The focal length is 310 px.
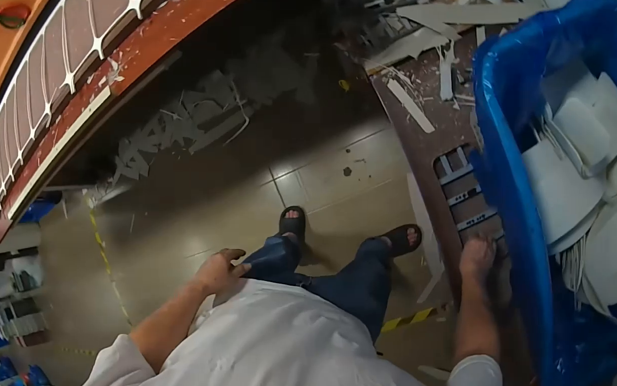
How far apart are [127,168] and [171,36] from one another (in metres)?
1.671

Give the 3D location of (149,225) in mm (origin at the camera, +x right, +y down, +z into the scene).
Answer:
(-1018, 216, 1802)

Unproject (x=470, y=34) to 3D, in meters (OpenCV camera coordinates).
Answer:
(0.458, -0.417, 0.681)

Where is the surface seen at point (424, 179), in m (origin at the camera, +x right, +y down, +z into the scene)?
(0.293, -0.031, 0.744)

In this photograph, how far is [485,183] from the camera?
0.608m

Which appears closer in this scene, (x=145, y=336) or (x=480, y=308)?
(x=145, y=336)

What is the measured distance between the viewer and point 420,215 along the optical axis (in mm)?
1249

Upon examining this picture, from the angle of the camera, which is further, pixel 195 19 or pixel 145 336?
pixel 195 19

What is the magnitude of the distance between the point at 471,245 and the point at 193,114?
58.13 inches

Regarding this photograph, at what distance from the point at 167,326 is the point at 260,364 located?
8.94 inches

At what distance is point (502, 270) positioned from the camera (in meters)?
0.698

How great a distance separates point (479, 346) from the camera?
14.58 inches

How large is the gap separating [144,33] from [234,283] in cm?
52.6

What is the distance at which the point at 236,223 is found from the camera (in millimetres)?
1603

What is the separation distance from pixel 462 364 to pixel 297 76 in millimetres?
1280

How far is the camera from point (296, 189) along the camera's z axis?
1.419 m

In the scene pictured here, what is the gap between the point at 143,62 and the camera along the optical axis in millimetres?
471

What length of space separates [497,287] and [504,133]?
0.465 metres

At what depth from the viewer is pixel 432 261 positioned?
123.1cm

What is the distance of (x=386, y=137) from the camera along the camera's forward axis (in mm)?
1273
